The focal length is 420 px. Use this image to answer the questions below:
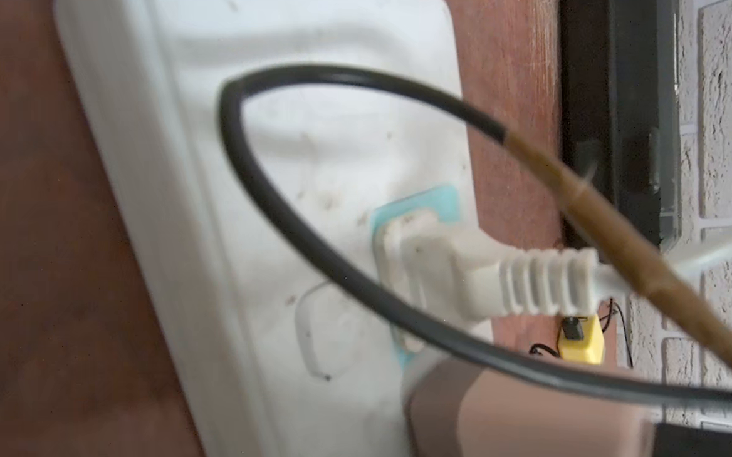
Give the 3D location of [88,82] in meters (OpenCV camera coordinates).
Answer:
(-0.040, -0.020, 0.071)

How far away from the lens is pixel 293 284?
0.245ft

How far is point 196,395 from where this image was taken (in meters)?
0.081

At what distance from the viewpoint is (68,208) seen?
0.244 ft

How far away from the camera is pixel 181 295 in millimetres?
74

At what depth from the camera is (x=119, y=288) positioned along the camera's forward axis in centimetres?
7.9

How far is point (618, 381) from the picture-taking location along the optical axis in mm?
61

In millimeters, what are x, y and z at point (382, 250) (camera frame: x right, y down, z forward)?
(4, 5, 88)

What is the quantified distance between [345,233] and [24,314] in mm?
49

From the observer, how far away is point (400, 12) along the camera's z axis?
0.098m

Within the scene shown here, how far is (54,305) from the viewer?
0.237 ft

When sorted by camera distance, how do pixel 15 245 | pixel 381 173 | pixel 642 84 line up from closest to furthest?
pixel 15 245, pixel 381 173, pixel 642 84

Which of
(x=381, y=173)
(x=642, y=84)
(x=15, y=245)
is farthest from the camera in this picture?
(x=642, y=84)

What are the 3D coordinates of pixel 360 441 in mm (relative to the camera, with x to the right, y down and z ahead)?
(-1, 40, 83)

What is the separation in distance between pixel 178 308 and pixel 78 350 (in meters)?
0.016

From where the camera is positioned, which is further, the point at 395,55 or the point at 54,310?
the point at 395,55

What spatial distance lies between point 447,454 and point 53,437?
68 millimetres

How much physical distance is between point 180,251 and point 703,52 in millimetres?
715

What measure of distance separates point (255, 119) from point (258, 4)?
1.7 cm

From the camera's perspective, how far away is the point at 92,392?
7.5cm

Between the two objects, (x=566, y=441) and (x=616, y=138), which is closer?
(x=566, y=441)

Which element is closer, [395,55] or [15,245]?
[15,245]

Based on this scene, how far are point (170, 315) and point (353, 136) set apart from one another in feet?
0.147
